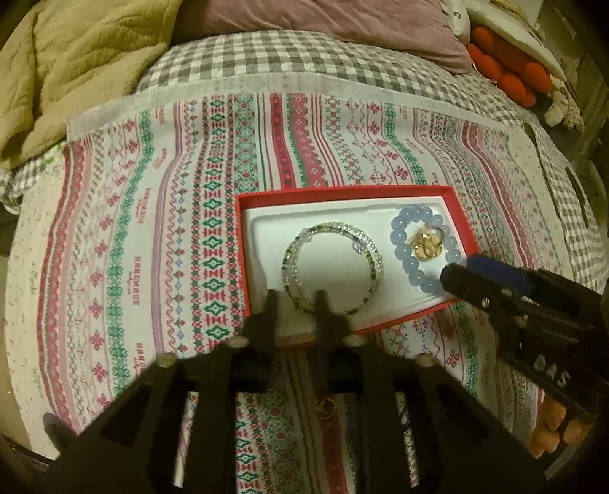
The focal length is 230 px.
The real-world distance between point [404, 178] and point [310, 250] is approximately 15.3 centimetres.
Comparing how far point [260, 90] and point [235, 326] are from the camera, the nearer is point [235, 326].
The distance from the camera to point [404, 178] comes out to 22.8 centimetres.
Along the camera's viewing axis, point [310, 250] is 15.1 centimetres out.
Of point [442, 140] and point [273, 94], the one farther from the camera is point [442, 140].
From where the picture was taken, point [137, 336] is about 14.0 centimetres away.
The vector from point [273, 94] to point [260, 90] has a length of 1.7 centimetres.
